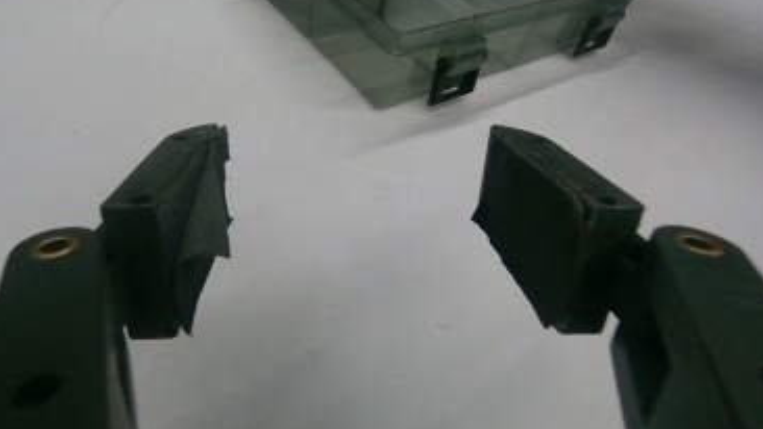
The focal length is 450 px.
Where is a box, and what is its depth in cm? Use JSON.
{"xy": [428, 13], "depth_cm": 22.6}
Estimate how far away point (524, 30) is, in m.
0.229
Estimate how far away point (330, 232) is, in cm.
16.5
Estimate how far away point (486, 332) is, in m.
0.148
